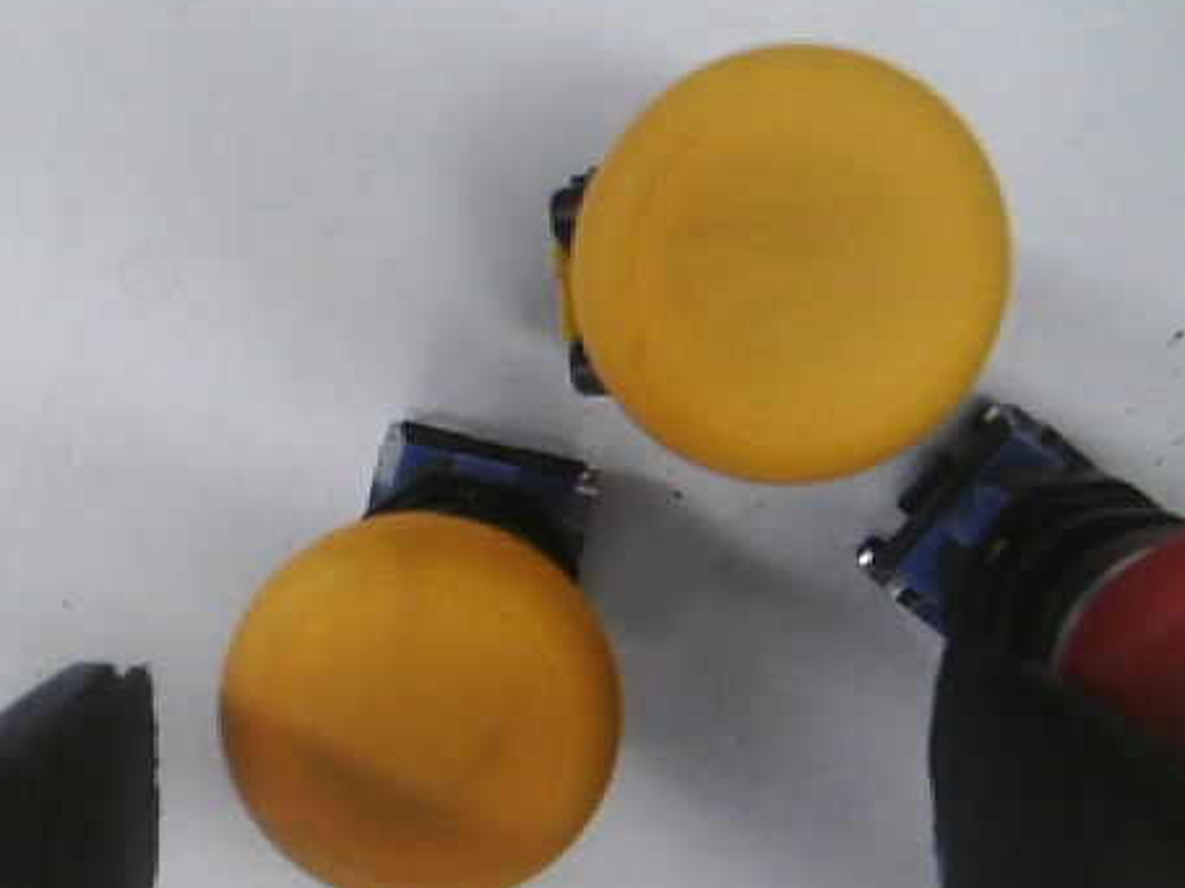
(1) Before I do anything, I need to know how wide the yellow mushroom-head push button located at <787, 246> is. (in meters) Answer in JSON.
Solution: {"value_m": 0.039}
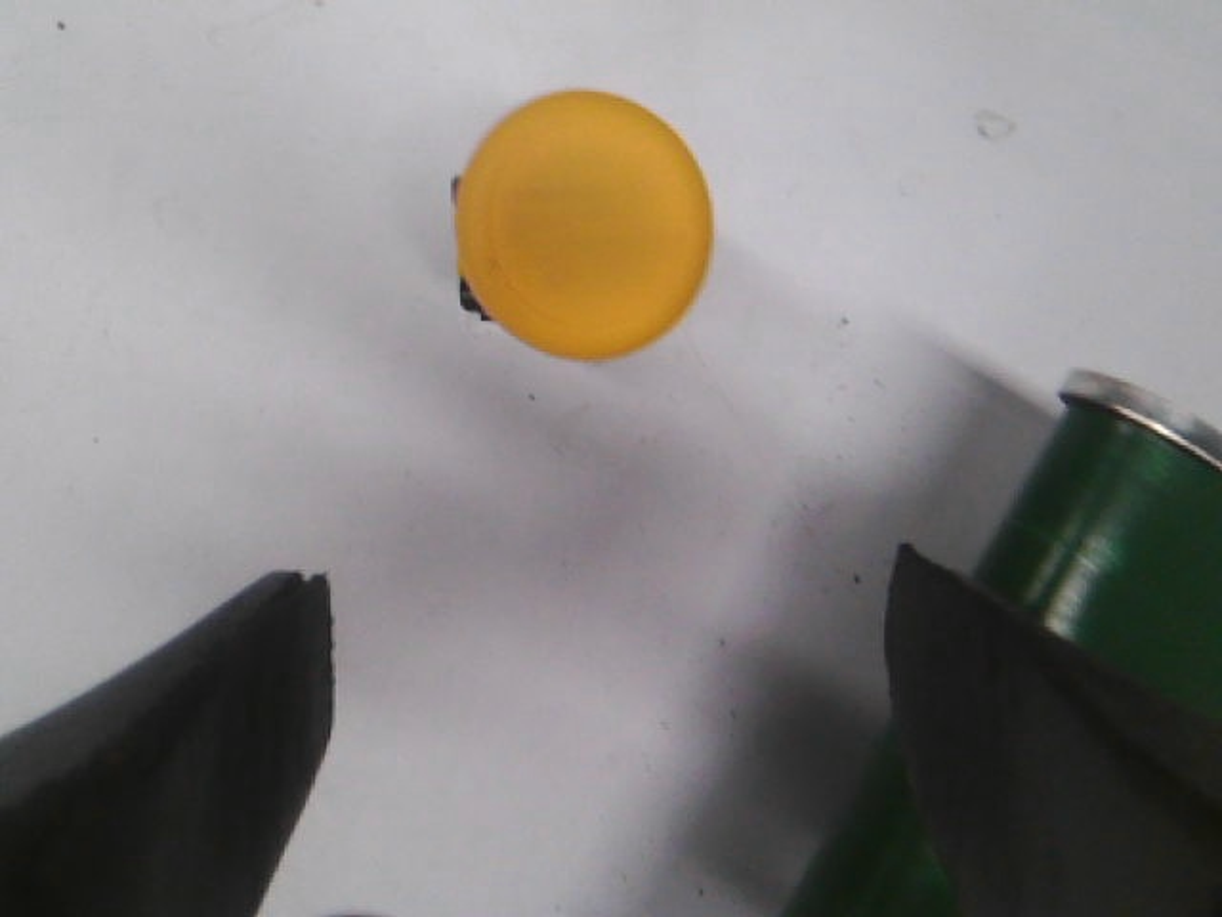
(2) Before I do anything, I need to know how wide the yellow button located at <583, 211> is. (in meters) Answer in JSON.
Solution: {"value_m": 0.038}
